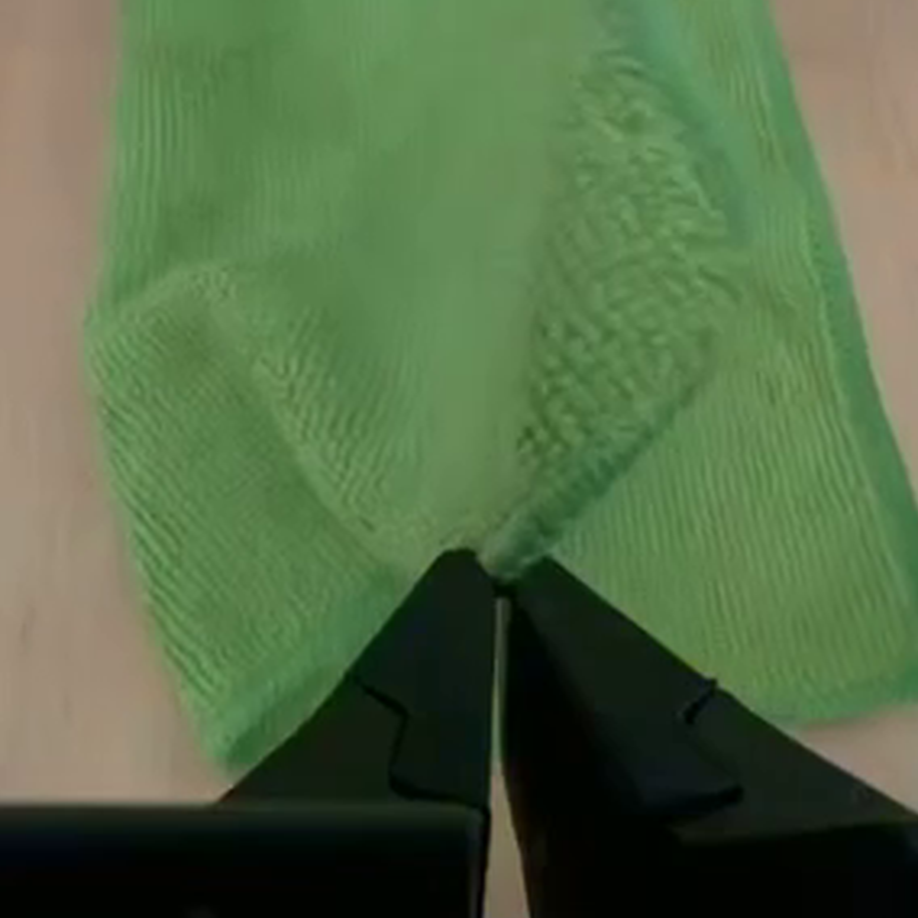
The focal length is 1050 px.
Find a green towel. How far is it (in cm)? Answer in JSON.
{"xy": [470, 321], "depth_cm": 21.2}
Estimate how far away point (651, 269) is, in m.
0.214
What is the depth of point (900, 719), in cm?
18.4
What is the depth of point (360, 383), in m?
0.206
